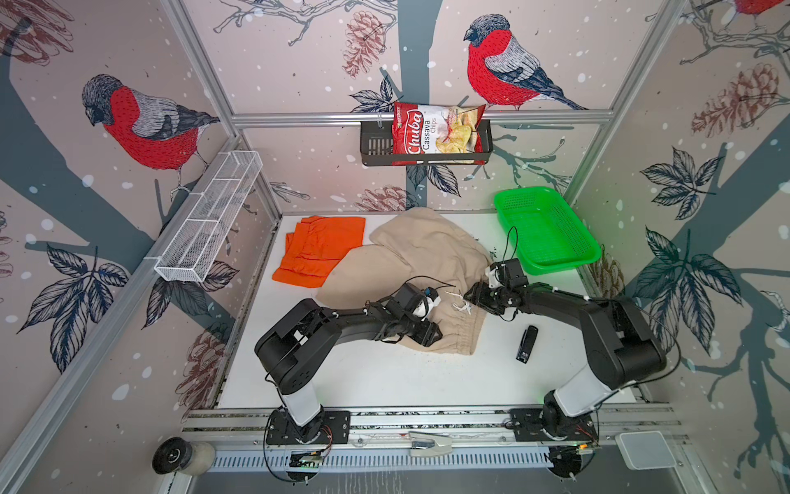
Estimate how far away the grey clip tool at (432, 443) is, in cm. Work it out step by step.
Physical size ≈ 9.7 cm
Endpoints: (411, 443), (452, 443)
Size in pixels = 452 - 411 = 41 px
Focal length ≈ 300 px
Depth = focal length * physical size / size in pixels = 300 * 9.7 / 41 = 71.0 cm
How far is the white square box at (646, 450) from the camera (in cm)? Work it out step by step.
Physical size ≈ 11.9 cm
Endpoints: (621, 452), (670, 447)
Size in pixels = sqrt((670 - 621)^2 + (452 - 447)^2) = 49 px
Depth = focal length * physical size / size in pixels = 300 * 11.9 / 49 = 72.9 cm
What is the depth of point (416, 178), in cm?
116.9
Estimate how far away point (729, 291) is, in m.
0.623
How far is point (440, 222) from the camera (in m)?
1.194
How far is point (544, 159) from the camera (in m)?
1.094
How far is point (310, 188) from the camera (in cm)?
119.0
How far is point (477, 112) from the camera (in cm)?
86.8
